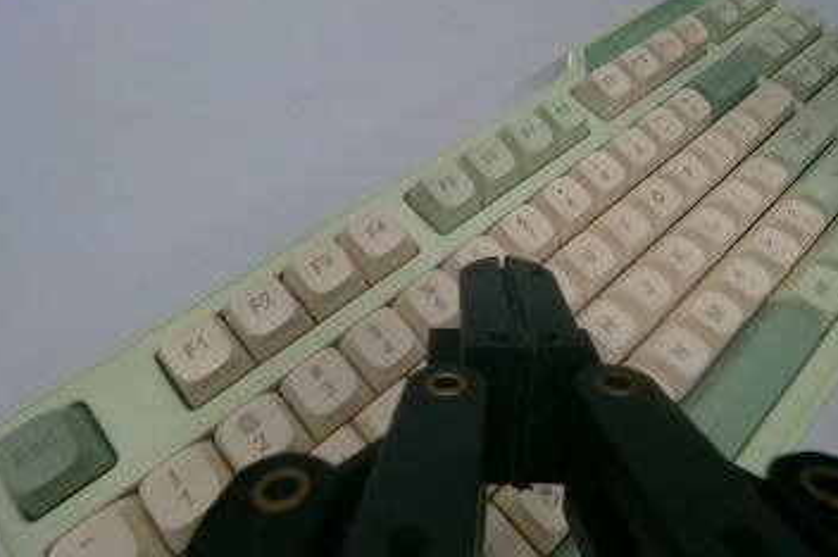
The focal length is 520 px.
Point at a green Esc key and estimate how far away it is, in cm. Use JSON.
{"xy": [53, 455], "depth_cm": 11.3}
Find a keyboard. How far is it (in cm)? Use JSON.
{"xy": [691, 177], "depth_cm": 18.2}
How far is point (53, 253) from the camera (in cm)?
18.5
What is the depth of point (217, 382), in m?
0.130
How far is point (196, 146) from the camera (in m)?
0.218
